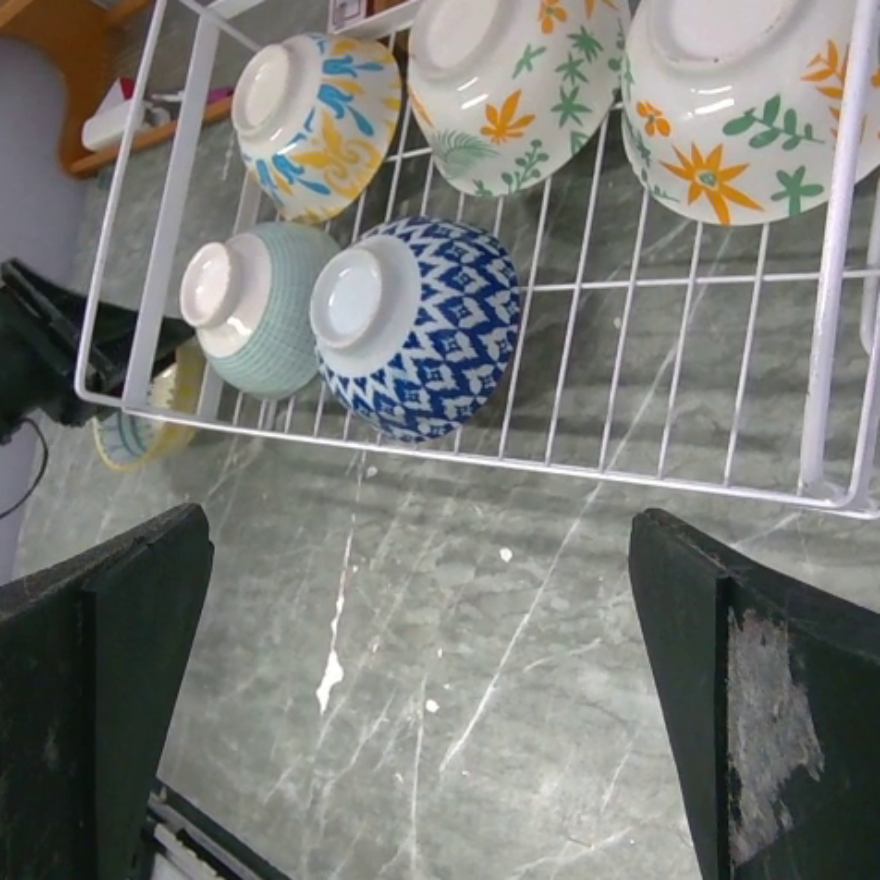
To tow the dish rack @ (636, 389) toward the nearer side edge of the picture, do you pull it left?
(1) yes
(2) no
(2)
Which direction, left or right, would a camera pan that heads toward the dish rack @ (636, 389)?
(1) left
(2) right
(2)
